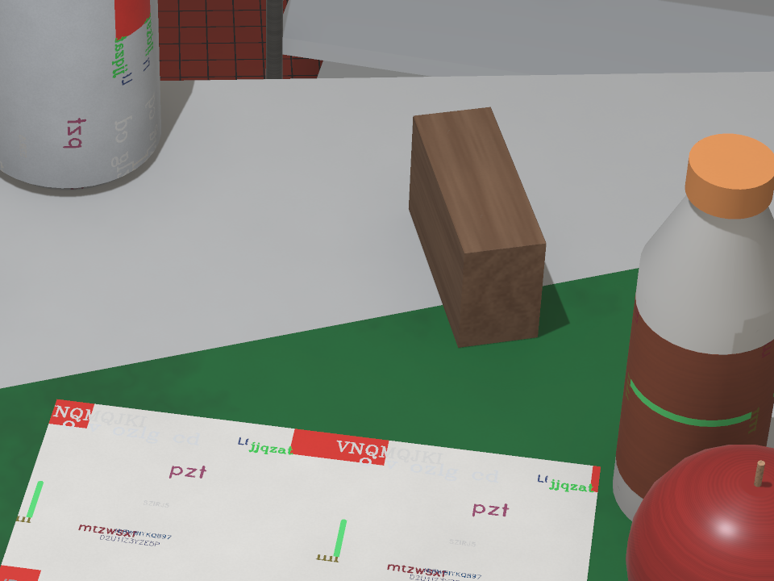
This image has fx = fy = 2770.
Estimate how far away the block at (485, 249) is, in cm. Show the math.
Real span ≈ 10.0 cm
Endpoints: (437, 113), (517, 339)
Span in the image = √((517 - 437)² + (339 - 113)²) = 240 px
Distance = focal length × real span / span in the image = 2770 × 10.0 / 240 = 115.4 cm
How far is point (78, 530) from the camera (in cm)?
101.6
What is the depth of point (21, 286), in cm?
111.6
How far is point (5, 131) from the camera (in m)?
1.143
